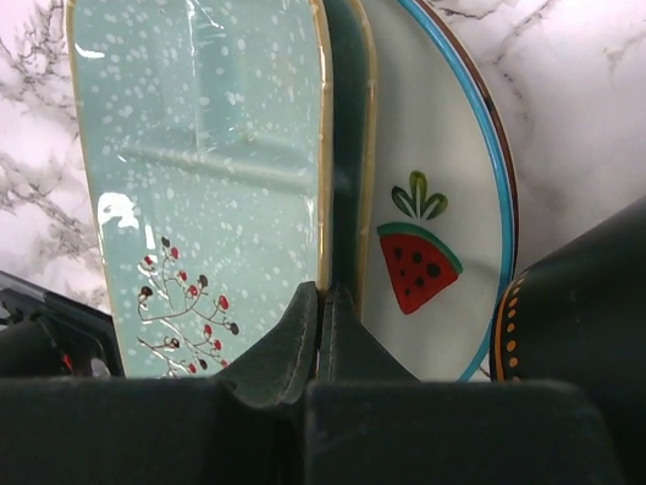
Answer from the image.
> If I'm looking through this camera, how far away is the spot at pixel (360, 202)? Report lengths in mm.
About 148 millimetres
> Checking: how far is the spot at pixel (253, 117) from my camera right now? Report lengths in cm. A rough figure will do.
About 17 centimetres
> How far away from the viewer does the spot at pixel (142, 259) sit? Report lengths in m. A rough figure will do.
About 0.22 metres
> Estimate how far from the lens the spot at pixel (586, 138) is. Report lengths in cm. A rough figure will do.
About 15 centimetres
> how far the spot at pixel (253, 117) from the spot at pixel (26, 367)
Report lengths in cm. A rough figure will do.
About 39 centimetres
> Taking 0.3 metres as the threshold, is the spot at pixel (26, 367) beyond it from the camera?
Yes
